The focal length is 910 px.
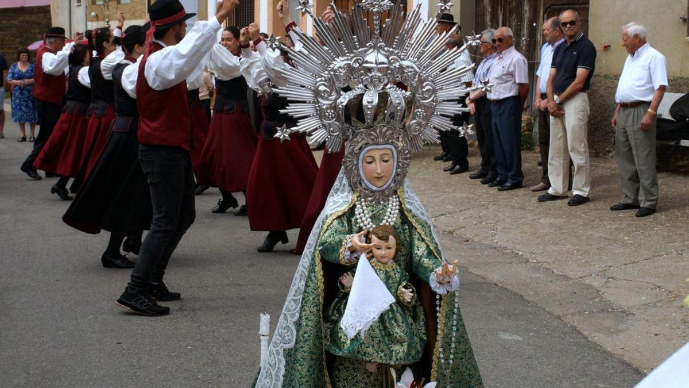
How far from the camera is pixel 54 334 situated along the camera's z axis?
19.5ft

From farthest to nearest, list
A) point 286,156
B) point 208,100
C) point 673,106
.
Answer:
point 208,100
point 673,106
point 286,156

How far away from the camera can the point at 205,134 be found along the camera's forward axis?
11312 mm

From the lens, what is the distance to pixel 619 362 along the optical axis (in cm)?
540

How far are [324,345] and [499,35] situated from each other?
288 inches

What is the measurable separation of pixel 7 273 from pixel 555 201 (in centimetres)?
552

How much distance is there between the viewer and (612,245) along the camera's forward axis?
7922 mm

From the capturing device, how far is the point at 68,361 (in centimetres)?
542

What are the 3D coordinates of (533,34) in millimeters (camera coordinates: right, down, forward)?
(2736, -2300, 13203)

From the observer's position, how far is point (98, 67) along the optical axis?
1007 centimetres

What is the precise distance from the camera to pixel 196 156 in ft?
35.5

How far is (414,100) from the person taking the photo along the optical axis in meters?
4.27

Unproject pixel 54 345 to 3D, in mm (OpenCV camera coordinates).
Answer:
(-1817, 945, 5715)

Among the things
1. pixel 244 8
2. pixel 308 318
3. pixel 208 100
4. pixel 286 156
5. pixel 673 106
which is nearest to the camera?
pixel 308 318

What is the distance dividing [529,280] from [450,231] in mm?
1870

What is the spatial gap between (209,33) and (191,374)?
6.84ft

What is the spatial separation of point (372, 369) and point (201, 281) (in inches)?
134

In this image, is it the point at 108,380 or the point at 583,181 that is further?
the point at 583,181

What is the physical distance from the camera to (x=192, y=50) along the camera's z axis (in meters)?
5.67

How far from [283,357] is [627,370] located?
2.22 meters

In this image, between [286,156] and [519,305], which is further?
[286,156]

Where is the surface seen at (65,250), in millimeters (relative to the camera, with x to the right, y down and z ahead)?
(-2562, 521, 8375)

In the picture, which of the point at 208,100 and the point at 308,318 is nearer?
the point at 308,318
